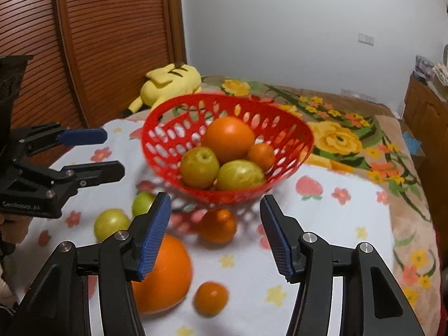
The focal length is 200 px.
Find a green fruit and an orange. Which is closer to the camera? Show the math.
Green fruit: at (239, 173), depth: about 26.1 cm
Orange: at (228, 136), depth: about 31.1 cm
Depths: 26.1 < 31.1
Answer: green fruit
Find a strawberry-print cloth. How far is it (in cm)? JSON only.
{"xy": [341, 207], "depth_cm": 25.9}
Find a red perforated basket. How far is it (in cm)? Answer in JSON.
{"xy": [279, 126], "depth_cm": 32.8}
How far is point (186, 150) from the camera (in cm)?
35.2
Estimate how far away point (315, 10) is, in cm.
138.9
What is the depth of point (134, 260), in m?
0.07
